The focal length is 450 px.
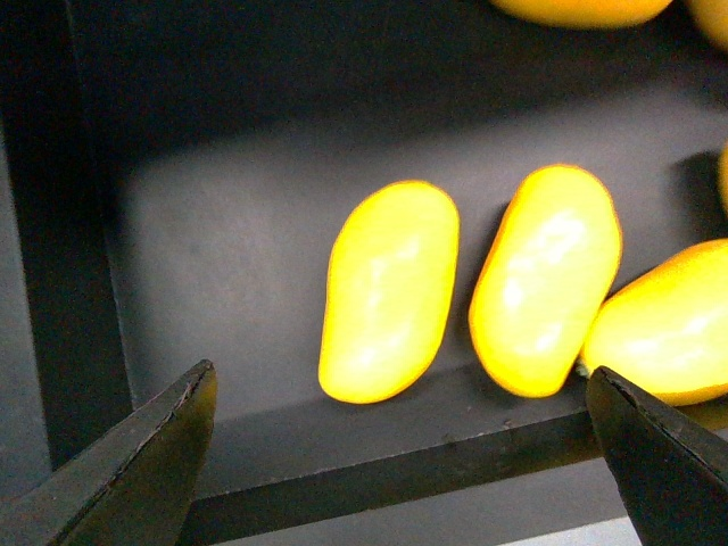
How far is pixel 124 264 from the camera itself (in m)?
0.223

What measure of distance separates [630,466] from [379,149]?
0.176 m

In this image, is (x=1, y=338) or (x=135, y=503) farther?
(x=1, y=338)

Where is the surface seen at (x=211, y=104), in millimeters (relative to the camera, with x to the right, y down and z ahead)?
(-78, -89, 229)

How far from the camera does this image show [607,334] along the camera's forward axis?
0.176 metres

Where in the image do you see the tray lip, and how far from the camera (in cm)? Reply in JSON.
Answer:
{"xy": [456, 449], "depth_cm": 19.7}

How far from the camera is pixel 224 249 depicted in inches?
8.73

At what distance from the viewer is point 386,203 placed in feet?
0.633

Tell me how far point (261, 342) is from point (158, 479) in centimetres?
14.0

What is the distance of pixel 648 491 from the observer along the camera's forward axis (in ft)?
0.264

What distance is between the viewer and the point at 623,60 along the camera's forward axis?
0.718ft

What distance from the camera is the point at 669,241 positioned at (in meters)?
0.209

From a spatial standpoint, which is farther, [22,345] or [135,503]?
[22,345]

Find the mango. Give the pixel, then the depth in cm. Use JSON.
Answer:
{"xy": [391, 290], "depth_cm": 18.1}

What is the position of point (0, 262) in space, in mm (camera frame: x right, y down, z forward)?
(-139, -6, 171)

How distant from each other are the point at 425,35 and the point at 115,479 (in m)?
0.232

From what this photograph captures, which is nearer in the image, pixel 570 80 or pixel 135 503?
pixel 135 503

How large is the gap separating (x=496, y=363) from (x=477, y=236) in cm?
6.6

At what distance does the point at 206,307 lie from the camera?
220mm
